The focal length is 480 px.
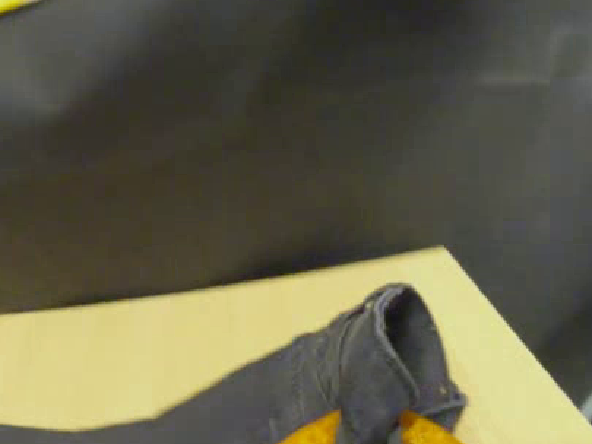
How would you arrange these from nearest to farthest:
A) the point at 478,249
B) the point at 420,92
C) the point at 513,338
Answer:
the point at 513,338 → the point at 420,92 → the point at 478,249

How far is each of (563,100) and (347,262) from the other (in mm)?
306

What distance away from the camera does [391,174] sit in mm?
460

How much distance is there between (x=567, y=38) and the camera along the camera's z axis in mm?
397

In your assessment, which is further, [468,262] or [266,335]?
[468,262]

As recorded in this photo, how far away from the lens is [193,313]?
431 mm

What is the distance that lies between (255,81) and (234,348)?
0.853 ft

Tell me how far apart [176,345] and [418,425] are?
311 millimetres

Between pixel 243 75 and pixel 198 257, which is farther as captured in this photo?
pixel 198 257

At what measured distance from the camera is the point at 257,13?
14.48 inches

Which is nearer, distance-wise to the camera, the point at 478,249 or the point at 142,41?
the point at 142,41

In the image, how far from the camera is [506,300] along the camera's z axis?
0.537 meters

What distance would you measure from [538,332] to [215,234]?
454 millimetres

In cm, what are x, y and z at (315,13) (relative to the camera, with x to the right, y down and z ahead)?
(1.1, -20.6, 37.5)

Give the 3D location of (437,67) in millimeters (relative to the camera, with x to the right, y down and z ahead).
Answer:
(131, -168, 410)

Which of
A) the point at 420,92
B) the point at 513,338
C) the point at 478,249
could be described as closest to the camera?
the point at 513,338

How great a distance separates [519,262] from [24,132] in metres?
0.564

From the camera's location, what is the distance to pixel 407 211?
1.580 ft

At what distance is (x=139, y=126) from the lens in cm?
40.4

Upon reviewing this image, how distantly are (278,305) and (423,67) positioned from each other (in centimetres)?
28.7

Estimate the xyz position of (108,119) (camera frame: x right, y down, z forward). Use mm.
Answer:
(-173, -104, 396)

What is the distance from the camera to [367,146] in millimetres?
444

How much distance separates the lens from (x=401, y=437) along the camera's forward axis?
0.114 m
